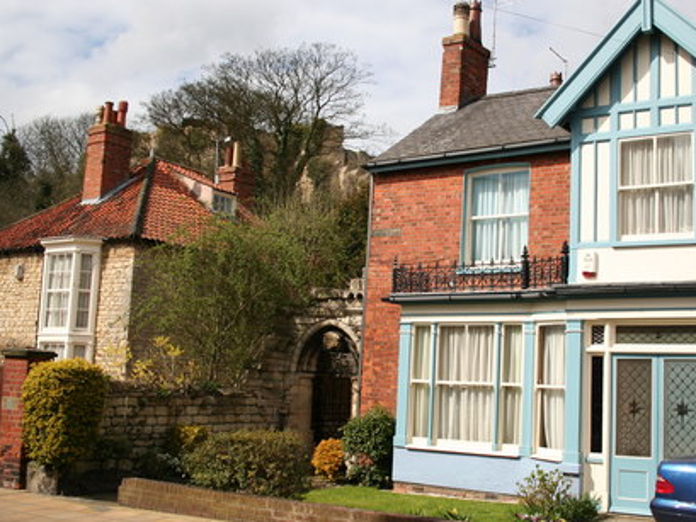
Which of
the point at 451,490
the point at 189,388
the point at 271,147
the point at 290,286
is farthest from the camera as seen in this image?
the point at 271,147

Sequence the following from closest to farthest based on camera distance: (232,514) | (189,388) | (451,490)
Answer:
(232,514)
(451,490)
(189,388)

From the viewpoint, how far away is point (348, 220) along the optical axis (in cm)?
3298

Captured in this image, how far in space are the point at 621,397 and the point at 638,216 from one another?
292 centimetres

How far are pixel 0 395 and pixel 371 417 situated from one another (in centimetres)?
695

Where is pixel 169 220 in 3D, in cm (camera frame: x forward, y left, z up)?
(2567, 528, 121)

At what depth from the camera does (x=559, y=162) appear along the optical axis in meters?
16.0

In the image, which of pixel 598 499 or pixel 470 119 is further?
pixel 470 119

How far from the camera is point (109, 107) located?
2715 cm

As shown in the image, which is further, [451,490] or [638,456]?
[451,490]

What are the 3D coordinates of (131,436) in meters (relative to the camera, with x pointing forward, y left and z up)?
(16.37, 4.07, -3.31)

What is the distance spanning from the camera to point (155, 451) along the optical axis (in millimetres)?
16294

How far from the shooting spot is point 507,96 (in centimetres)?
1906

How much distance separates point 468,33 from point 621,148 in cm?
751

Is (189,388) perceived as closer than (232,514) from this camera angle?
No

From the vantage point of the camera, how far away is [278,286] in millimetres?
21242

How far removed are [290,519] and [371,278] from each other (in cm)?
744

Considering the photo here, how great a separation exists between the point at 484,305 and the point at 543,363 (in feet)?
5.03

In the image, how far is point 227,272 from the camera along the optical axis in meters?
20.7

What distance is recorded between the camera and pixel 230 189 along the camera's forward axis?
30.9 metres

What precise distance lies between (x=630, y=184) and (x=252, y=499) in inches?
304

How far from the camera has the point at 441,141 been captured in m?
18.0

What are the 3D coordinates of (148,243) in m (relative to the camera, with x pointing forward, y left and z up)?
(24.29, 5.56, 0.48)
